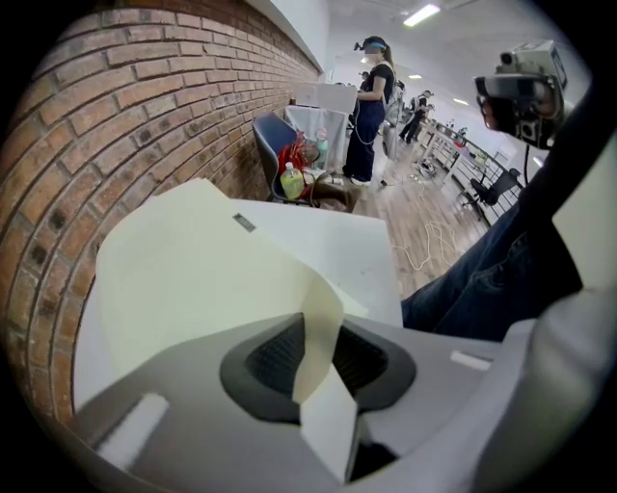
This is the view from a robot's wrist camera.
[INFO] camera depth of point (360, 281): 198 mm
[INFO] camera depth of point (214, 168): 521 mm
[INFO] camera depth of point (270, 215): 250 mm
[INFO] camera depth of point (288, 206): 266 mm
[INFO] camera depth of point (388, 214): 1351 mm
[INFO] camera depth of point (415, 124): 2389 mm
